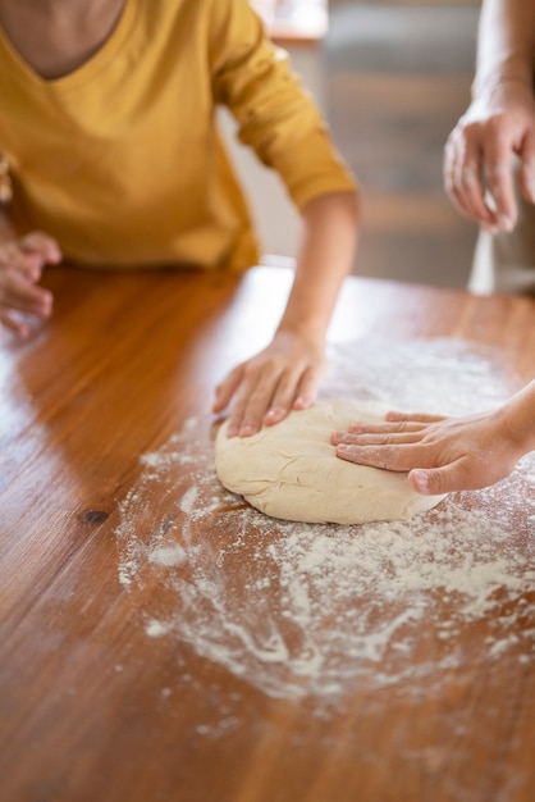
Relative to the camera, the dough near 315,470 sits at a depth of one hundred seventeen centimetres.
The depth of the point at 534,229 is one hundred forty-nine centimetres.
The estimated depth of the point at 123,492 from the camera is one hundred nineteen centimetres.
